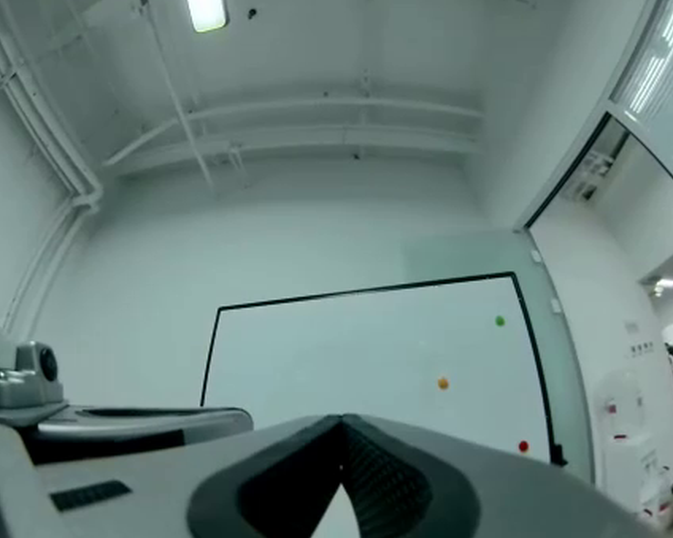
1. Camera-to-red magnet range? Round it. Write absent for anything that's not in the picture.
Its depth is about 0.4 m.
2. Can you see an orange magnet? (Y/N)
Y
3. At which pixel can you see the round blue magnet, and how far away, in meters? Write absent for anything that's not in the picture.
absent
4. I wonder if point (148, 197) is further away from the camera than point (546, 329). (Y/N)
Y
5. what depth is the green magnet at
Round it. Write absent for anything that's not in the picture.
Looks like 0.7 m.
